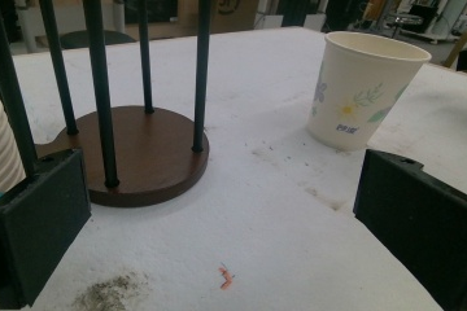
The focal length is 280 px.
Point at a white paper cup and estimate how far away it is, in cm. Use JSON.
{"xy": [372, 64], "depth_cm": 19.0}
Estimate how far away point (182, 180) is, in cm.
17.3
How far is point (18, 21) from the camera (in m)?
1.535
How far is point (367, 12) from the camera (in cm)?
341.4
